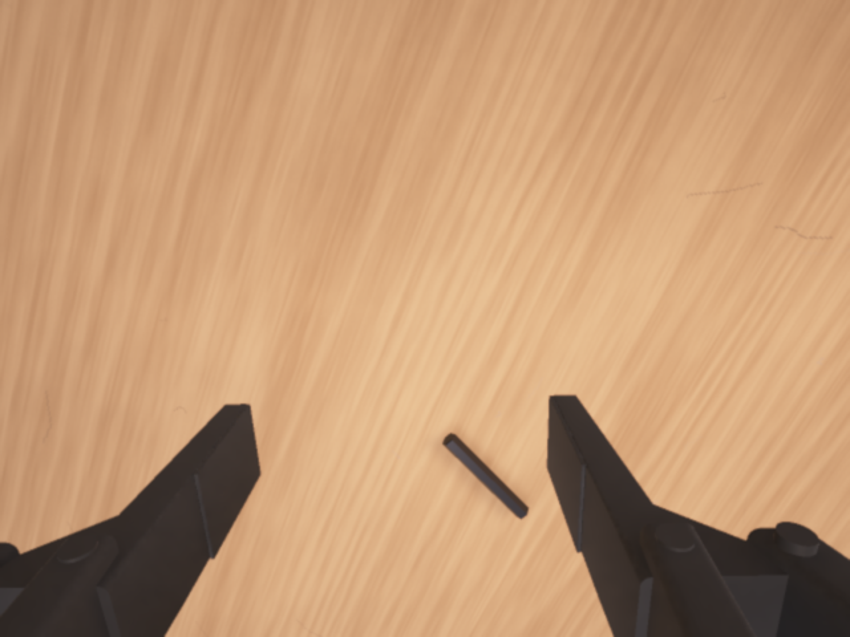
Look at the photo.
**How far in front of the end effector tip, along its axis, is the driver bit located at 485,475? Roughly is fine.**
7 centimetres

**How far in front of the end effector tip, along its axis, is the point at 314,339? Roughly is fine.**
7 centimetres

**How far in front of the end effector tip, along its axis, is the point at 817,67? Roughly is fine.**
8 centimetres

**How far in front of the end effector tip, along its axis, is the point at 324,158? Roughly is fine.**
7 centimetres

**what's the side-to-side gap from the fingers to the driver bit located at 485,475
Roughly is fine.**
3 centimetres right

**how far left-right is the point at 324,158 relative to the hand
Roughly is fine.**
3 centimetres left

